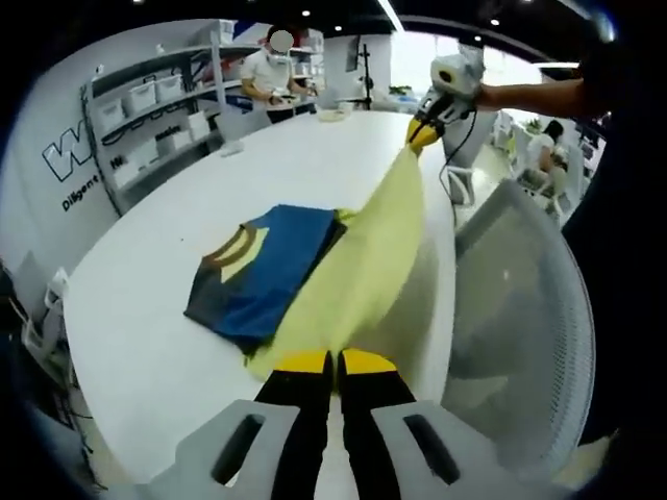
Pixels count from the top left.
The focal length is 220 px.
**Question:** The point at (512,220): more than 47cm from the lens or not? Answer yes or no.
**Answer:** No

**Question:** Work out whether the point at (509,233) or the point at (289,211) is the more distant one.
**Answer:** The point at (289,211)

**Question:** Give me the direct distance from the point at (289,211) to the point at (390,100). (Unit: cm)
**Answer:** 338.5cm

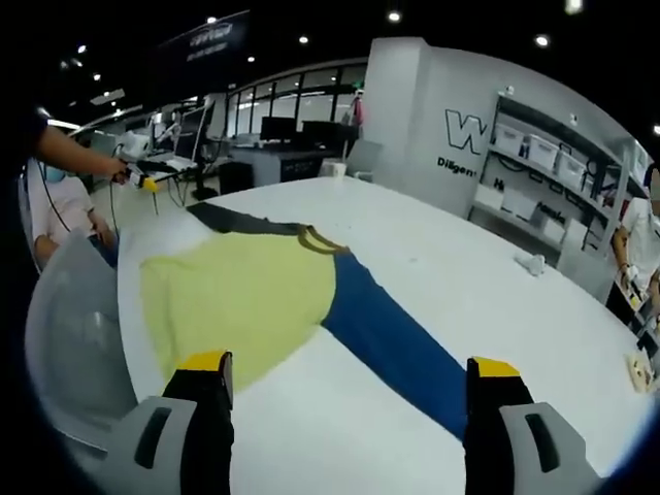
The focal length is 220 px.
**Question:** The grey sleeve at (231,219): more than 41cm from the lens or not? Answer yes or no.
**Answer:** Yes

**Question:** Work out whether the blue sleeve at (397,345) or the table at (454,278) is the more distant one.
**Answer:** The table

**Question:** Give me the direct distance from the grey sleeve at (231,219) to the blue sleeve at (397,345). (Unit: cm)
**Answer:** 53.8cm

